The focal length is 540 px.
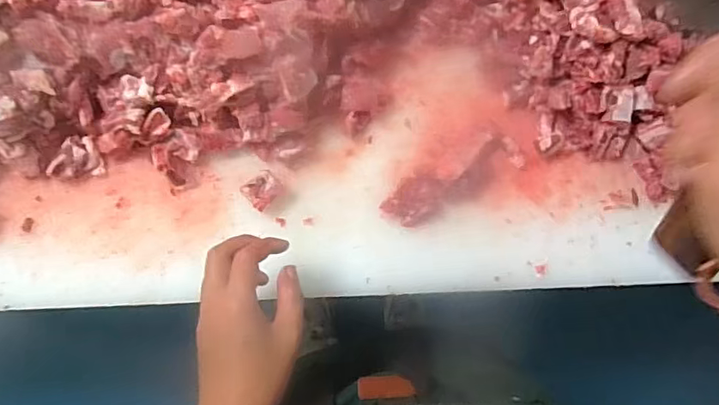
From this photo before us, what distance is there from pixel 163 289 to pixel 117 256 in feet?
0.182

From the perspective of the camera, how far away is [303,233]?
0.555 metres

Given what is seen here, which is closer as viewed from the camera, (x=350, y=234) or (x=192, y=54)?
(x=192, y=54)

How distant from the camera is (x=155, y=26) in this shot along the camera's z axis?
0.488 meters

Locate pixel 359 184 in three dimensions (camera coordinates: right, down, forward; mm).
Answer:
(0, -19, 569)

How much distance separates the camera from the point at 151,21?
19.13 inches

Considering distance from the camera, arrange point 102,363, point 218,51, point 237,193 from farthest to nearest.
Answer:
point 102,363 > point 237,193 > point 218,51

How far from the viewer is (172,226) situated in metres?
0.533

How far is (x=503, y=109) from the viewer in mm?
598

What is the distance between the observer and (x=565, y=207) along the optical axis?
60.3cm

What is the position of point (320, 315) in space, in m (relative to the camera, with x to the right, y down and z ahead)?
(-0.093, 0.267, 1.284)

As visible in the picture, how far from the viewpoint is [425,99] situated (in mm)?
596

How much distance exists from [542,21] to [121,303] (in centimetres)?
51.3

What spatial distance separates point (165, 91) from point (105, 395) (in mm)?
1476

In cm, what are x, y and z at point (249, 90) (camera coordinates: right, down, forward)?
(-10.5, -10.6, 51.5)

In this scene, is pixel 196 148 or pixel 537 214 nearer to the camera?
pixel 196 148

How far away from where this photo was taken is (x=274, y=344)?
423 mm

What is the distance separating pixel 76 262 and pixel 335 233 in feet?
0.826

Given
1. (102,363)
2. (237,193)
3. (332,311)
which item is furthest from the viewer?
(102,363)

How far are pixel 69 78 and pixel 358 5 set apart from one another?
0.272m

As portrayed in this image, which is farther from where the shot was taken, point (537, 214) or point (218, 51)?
point (537, 214)

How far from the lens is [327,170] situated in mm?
564

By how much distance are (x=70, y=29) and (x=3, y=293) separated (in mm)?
248
